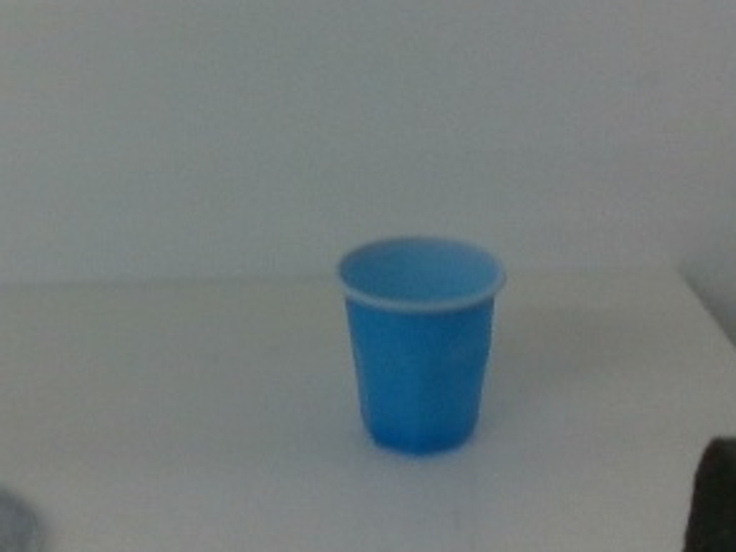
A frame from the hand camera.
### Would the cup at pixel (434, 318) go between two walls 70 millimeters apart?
Yep

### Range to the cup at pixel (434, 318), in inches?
Approximately 17.5 inches

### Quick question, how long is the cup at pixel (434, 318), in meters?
Approximately 0.093 meters

